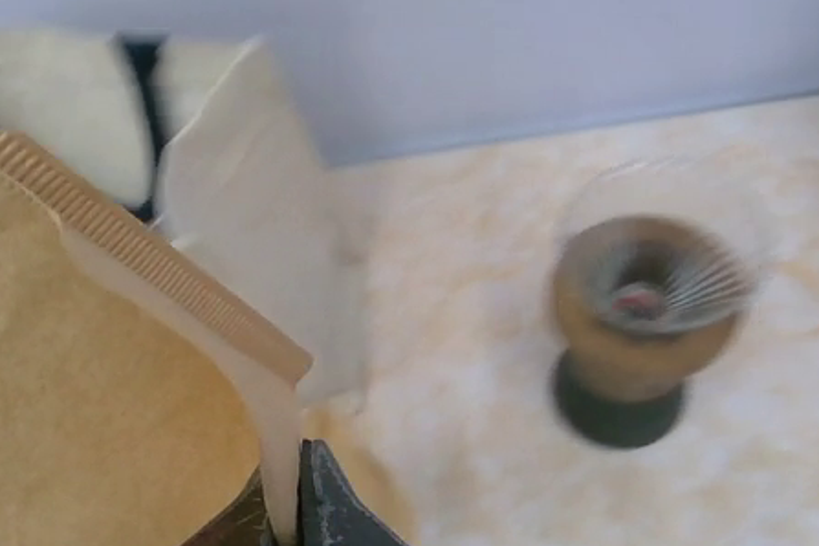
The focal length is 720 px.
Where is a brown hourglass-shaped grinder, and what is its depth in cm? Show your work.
Position in the image: (658, 272)
Endpoints: (553, 284), (741, 322)
Apparent size = √((741 - 553)² + (322 - 284)²) = 192 px
Real size ≈ 9.2 cm
Distance from the camera = focal length × real size / apparent size = 720 × 9.2 / 192 = 34.5 cm
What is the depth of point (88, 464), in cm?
14.0
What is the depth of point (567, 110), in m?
0.607
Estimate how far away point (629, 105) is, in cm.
59.8
